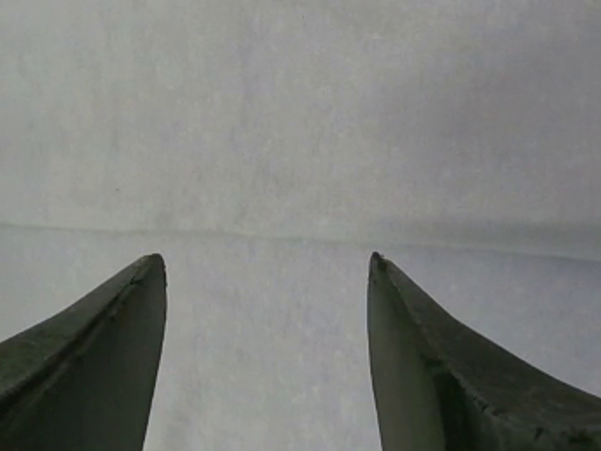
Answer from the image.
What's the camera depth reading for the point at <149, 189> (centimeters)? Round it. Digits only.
24
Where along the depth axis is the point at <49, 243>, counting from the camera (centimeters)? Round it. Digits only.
27
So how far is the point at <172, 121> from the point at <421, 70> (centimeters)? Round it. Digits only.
9
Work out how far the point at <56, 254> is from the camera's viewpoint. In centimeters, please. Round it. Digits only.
27
